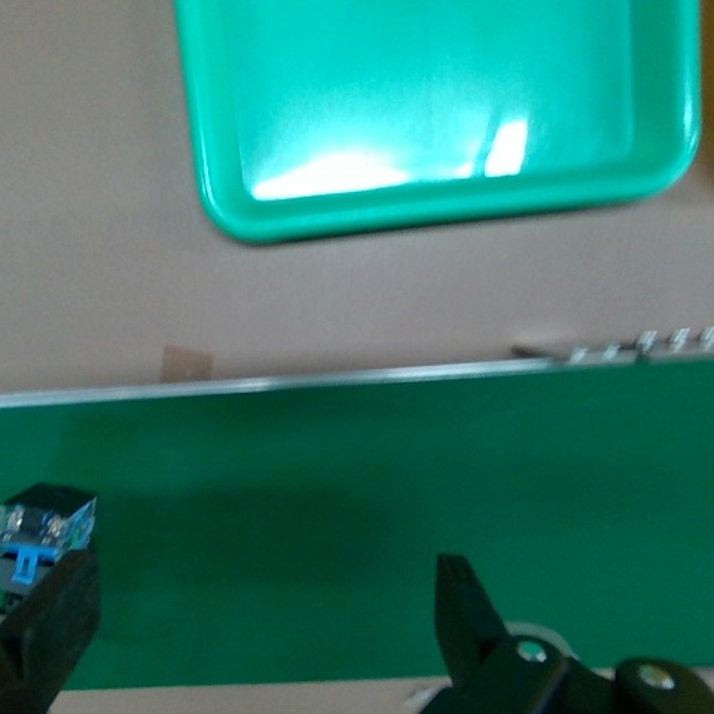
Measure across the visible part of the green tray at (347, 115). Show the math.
True size ≈ 25.2 cm
Opposite edges: (191, 121), (699, 121)
Size in the image = 699 - 191 = 508 px
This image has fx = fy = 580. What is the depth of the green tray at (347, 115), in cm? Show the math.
Distance = focal length × true size / size in the image = 580 × 25.2 / 508 = 28.8 cm
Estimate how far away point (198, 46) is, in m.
0.287
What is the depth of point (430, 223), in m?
0.315
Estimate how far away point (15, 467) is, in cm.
27.2
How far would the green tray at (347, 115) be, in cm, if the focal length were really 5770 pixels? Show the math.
Distance = focal length × true size / size in the image = 5770 × 25.2 / 508 = 286.2 cm
